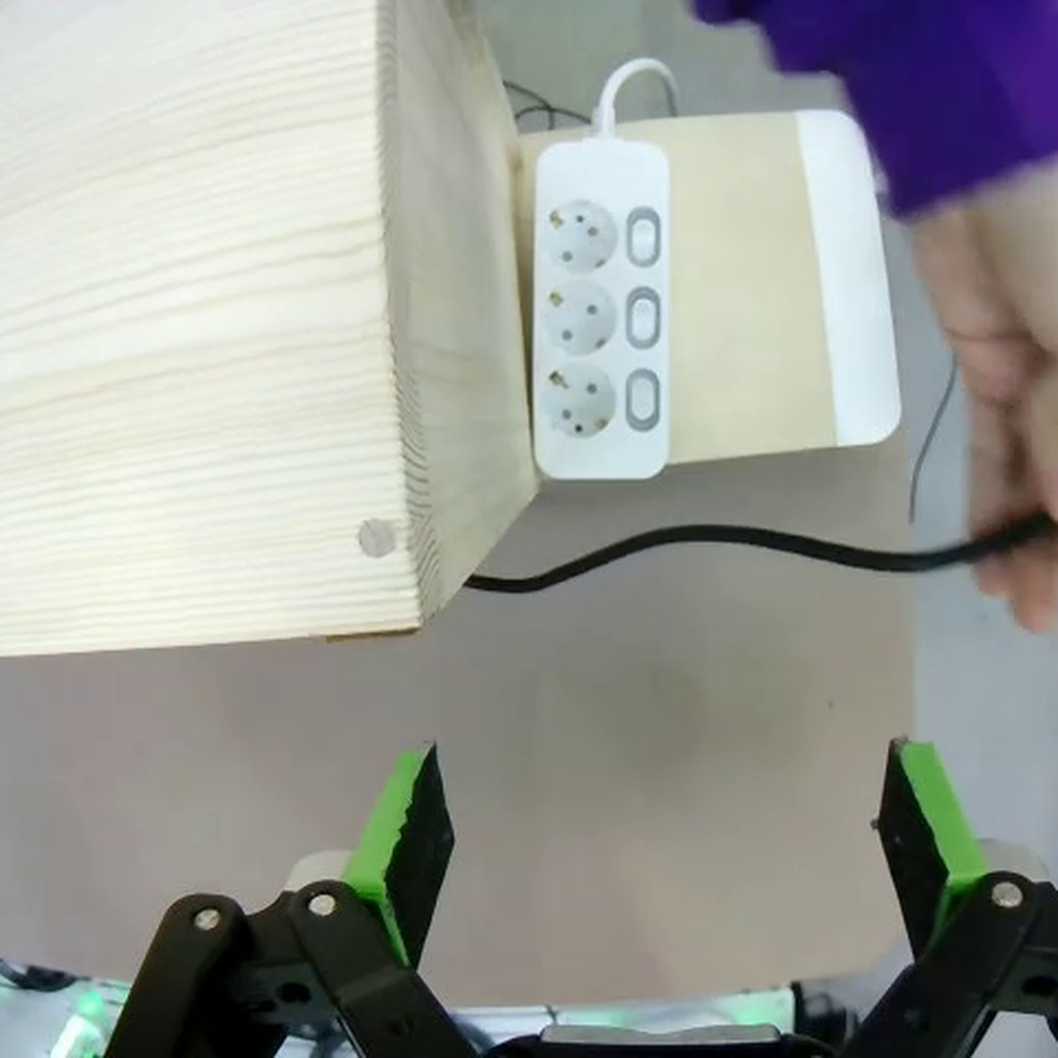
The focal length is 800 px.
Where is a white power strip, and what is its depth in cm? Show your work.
Location: (602, 186)
Opposite edges: (533, 268), (667, 270)
Size in pixels = √((667 − 533)² + (270 − 268)²) = 134 px
Actual size ≈ 6.8 cm
Distance = focal length × actual size / size in pixels = 800 × 6.8 / 134 = 40.6 cm
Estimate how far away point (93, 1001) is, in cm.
69.5
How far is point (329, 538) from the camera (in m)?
0.154
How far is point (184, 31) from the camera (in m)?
0.133
